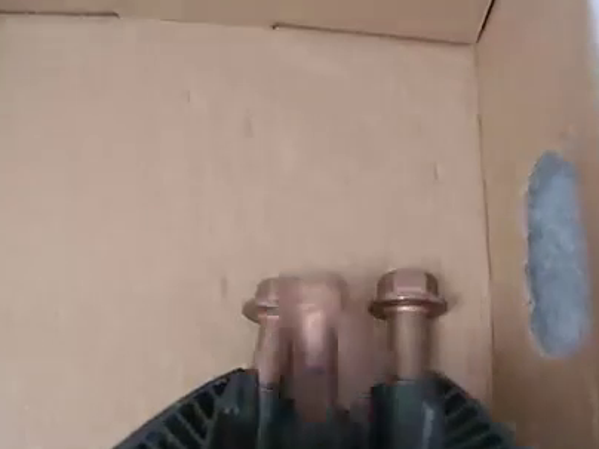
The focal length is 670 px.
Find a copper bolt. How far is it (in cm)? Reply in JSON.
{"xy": [409, 301], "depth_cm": 17.5}
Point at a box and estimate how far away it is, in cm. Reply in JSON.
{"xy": [97, 128], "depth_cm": 20.1}
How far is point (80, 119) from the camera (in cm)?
20.1
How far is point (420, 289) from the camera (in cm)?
17.4
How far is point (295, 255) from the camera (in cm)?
19.0
